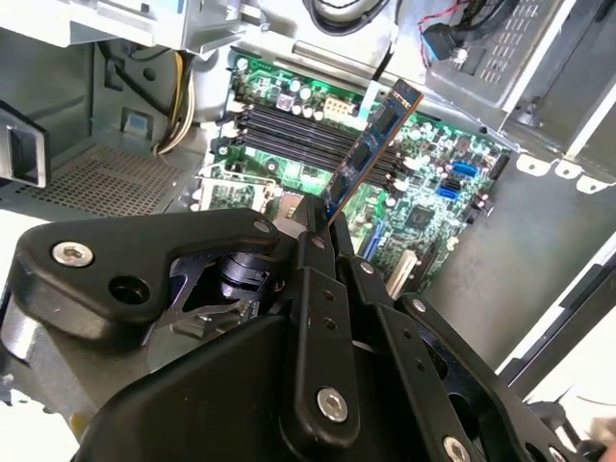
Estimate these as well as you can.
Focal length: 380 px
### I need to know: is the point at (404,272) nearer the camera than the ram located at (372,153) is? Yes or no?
no

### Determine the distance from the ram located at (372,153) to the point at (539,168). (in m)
Roughly 0.102 m.

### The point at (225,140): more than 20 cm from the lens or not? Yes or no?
yes

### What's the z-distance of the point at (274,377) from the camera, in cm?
7.2 cm or so.

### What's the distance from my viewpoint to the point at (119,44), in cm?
29.4 cm from the camera.

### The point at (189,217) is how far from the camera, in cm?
Maybe 9.7 cm.

